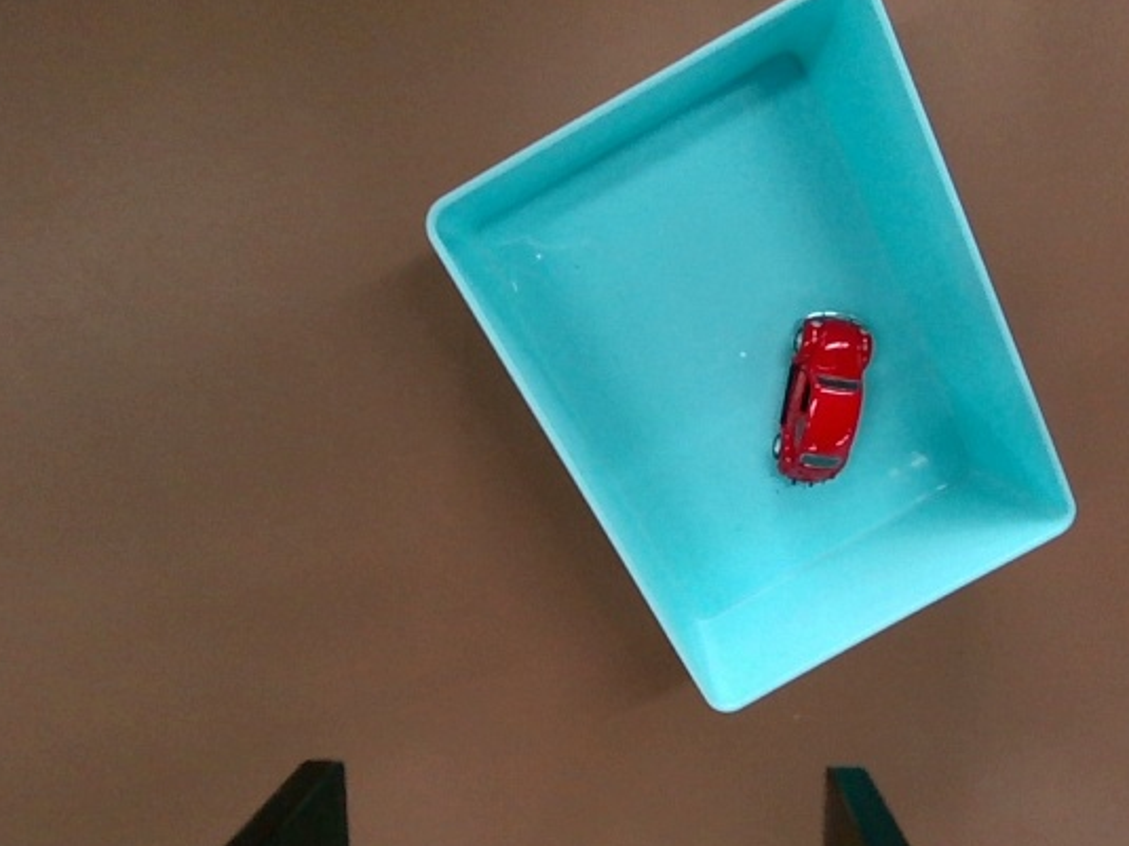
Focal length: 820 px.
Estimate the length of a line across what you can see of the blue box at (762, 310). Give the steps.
Actual size: about 28.7 cm
Edge pixels: (637, 87), (928, 604)
Size in pixels = sqrt((928 - 637)^2 + (604 - 87)^2) = 593 px
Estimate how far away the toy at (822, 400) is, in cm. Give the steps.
Actual size: about 9.5 cm
Edge pixels: (806, 481), (840, 315)
Size in pixels = sqrt((840 - 806)^2 + (481 - 315)^2) = 169 px
Distance from the camera = focal length * actual size / size in pixels = 820 * 9.5 / 169 = 46.1 cm
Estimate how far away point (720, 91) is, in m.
0.432
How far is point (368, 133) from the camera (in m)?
0.421
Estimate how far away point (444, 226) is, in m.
0.368
